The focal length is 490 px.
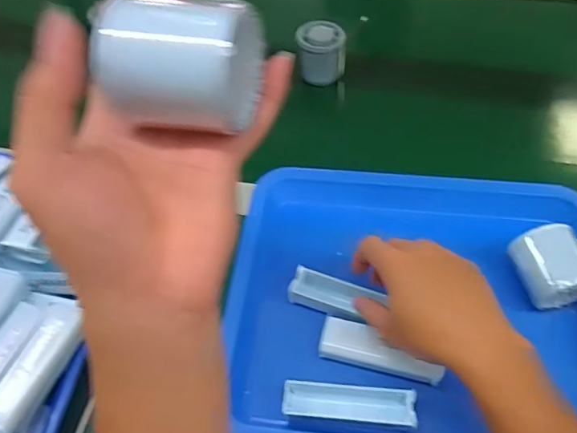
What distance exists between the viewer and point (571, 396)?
405mm

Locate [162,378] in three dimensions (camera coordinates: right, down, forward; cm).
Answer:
(-5.6, 7.2, 22.3)

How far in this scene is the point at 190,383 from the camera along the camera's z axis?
229 millimetres

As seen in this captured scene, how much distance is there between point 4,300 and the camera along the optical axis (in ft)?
1.414

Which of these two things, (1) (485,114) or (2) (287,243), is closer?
(2) (287,243)

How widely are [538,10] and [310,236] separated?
1.841 ft

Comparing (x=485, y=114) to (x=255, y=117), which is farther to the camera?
(x=485, y=114)

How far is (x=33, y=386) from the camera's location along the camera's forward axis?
15.54 inches

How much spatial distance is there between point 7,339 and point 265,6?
0.706m

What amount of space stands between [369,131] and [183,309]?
779 mm

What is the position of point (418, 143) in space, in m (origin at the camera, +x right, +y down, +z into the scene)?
(0.243, -0.136, 0.916)

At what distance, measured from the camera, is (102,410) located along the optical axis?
0.764 ft

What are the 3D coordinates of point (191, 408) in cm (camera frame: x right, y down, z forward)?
(-4.5, 9.0, 23.5)

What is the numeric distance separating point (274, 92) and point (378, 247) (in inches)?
7.24

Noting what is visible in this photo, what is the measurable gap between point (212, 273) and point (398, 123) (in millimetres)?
771

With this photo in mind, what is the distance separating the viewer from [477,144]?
2.841ft

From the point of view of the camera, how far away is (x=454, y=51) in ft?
2.761

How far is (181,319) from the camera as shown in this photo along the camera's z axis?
212 mm

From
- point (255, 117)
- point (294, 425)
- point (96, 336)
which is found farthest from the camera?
point (294, 425)

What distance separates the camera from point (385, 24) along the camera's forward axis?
0.866 metres

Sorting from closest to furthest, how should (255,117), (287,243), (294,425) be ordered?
(255,117)
(294,425)
(287,243)

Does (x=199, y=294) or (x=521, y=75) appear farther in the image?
(x=521, y=75)

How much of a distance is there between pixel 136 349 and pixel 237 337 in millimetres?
213
